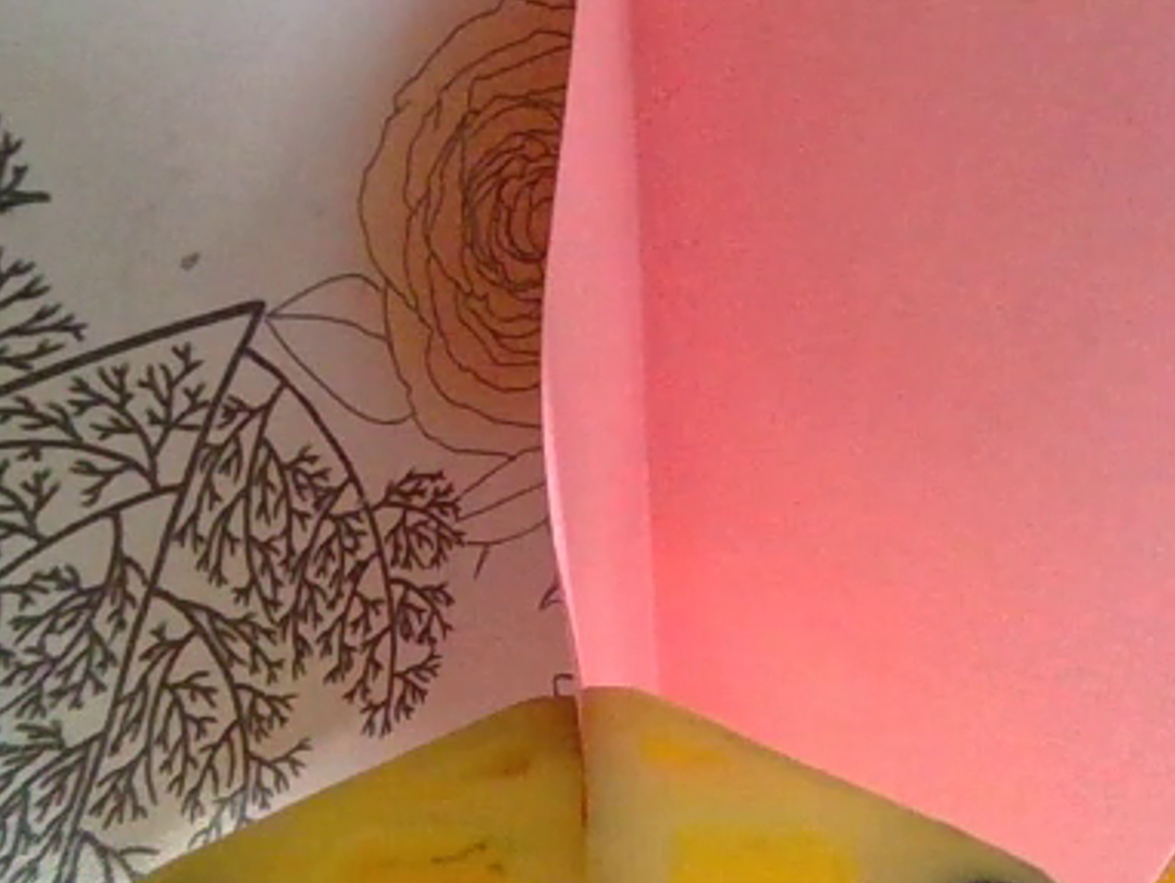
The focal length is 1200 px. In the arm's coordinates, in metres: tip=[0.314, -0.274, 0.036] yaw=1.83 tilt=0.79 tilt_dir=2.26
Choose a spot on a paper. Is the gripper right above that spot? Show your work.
Paper: pixel (1050, 275)
Spot straight below the gripper: (443, 677)
Offset right in the image ≈ 0.045 m
Offset up in the image ≈ 0.035 m
Image right, in the arm's axes = (cos(yaw), sin(yaw)) = (cos(1.83), sin(1.83)) = (-0.256, 0.967)
Image up, in the arm's axes = (-sin(yaw), cos(yaw)) = (-0.967, -0.256)
Move = offset right × image right + offset up × image up = 0.045 × (-0.256, 0.967) + 0.035 × (-0.967, -0.256) = (-0.045, 0.035) m
Target = tip + move = (0.314, -0.274) + (-0.045, 0.035) = (0.269, -0.239) m
Distance to move = √((-0.045)² + 0.035²) = 0.057 m
Lined up (within 0.02 m)? 0.057 ≥ 0.02, so no
